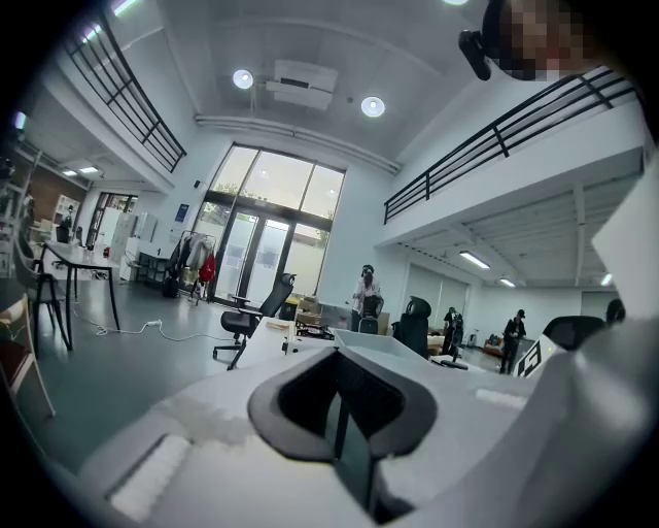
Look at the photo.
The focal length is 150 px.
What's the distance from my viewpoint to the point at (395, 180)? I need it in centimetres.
379.4 cm
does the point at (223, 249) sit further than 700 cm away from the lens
No
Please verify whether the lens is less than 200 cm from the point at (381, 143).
No
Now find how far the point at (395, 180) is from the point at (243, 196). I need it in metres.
4.043 m
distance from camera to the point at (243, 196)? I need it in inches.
133.4 in
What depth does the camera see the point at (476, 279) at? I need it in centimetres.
472.6 cm
